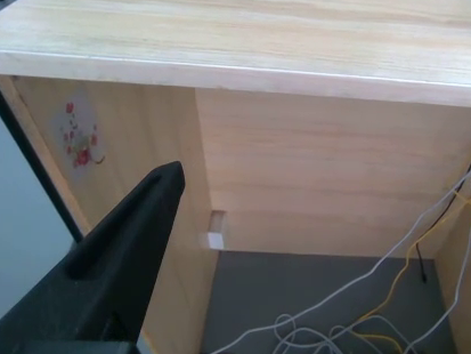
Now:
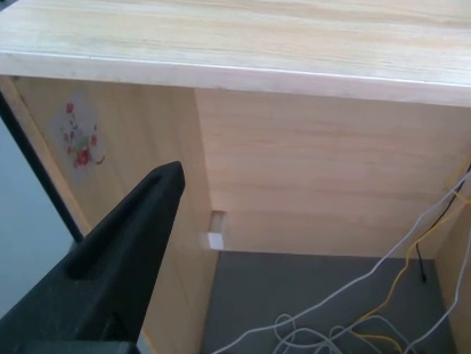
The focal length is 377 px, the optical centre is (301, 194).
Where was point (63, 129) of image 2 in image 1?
[62, 129]
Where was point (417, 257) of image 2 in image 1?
[418, 257]
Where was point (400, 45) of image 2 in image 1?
[401, 44]
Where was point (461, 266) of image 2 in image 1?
[461, 266]
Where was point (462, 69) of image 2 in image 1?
[463, 68]
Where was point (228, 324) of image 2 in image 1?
[228, 324]
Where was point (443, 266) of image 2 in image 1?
[443, 266]
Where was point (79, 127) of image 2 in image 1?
[78, 127]
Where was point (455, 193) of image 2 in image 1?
[455, 193]
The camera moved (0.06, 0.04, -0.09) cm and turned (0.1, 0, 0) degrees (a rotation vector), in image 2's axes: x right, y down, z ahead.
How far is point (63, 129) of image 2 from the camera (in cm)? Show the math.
In image 1: (62, 129)
Lens distortion: small
Without the rotation = (62, 129) rotated by (-0.1, 0, 0) degrees = (62, 130)
Disparity in x = 62 - 63 = -1 px, too small to triangulate
Depth ≈ 36.9 cm
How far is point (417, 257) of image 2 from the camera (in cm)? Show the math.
In image 1: (418, 257)
Lens distortion: small
Without the rotation = (418, 257) rotated by (-0.1, 0, 0) degrees = (418, 258)
Disparity in x = 418 - 417 = 1 px, too small to triangulate
Depth ≈ 123.6 cm
